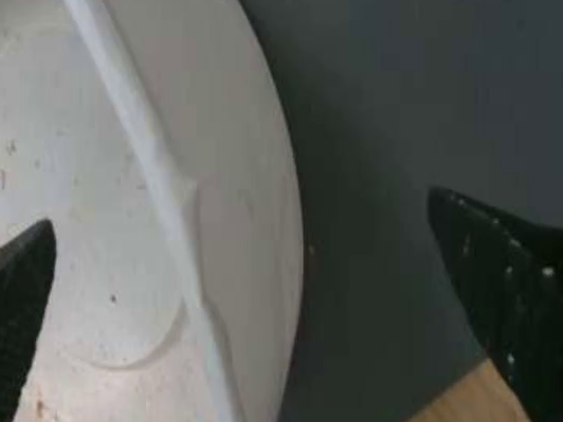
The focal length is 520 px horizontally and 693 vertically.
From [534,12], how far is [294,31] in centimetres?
7.2

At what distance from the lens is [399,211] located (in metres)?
0.19

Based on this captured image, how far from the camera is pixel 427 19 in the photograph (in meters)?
0.17

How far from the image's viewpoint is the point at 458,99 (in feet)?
0.58

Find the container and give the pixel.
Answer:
(155,149)

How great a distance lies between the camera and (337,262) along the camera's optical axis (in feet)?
0.64

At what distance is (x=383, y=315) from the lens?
0.639 feet

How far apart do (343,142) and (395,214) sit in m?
0.03

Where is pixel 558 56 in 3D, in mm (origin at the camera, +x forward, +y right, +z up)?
(163, 80, 34)

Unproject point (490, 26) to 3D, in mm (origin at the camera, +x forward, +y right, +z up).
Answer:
(167, 62, 42)

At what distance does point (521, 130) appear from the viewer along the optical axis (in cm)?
17.2

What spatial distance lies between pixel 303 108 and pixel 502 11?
0.211 feet

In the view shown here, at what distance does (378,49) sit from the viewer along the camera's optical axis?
0.586ft

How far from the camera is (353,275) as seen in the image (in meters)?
0.20
